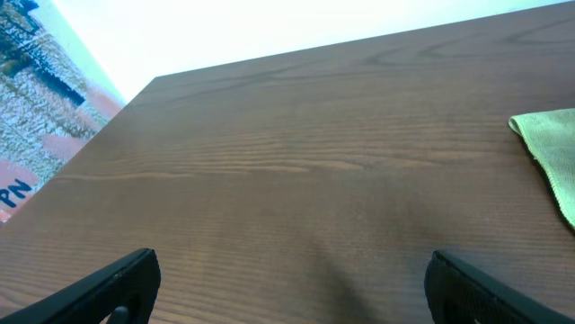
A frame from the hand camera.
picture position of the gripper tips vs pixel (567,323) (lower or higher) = higher
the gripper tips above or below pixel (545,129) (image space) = below
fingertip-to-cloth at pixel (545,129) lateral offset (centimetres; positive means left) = -25.5
